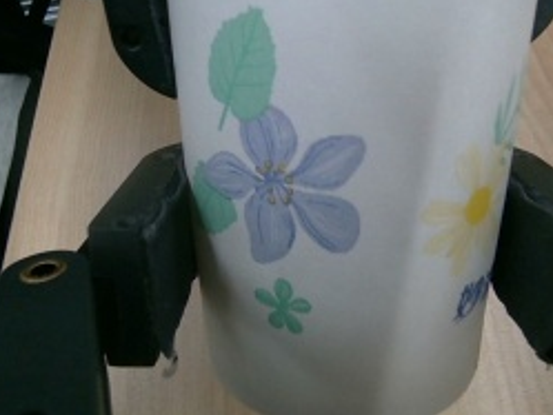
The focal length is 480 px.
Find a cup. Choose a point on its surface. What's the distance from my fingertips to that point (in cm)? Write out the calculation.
Where the fingertips would meet: pixel (335, 178), depth ≈ 11.2 cm
Cup: pixel (349, 107), depth ≈ 6.2 cm
Forward = object depth - fingertip depth = 6.2 - 11.2 = -5.0 cm
Right of the fingertips ≈ -0.2 cm
Down from the fingertips ≈ -1.2 cm
Distance = √(forward² + right² + down²) = √((-5.0)² + (-0.2)² + (-1.2)²) = 5.1 cm
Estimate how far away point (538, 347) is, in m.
0.076
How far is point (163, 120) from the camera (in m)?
0.220
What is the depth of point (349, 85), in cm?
6.1
